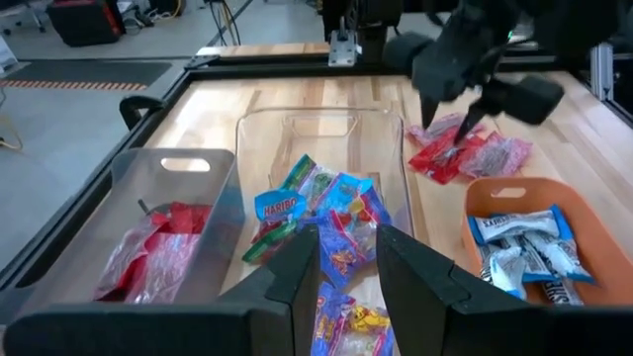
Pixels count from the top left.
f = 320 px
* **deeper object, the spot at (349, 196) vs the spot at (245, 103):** spot at (245, 103)
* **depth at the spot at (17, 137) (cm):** 216.2
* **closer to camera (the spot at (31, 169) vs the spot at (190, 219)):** spot at (190, 219)
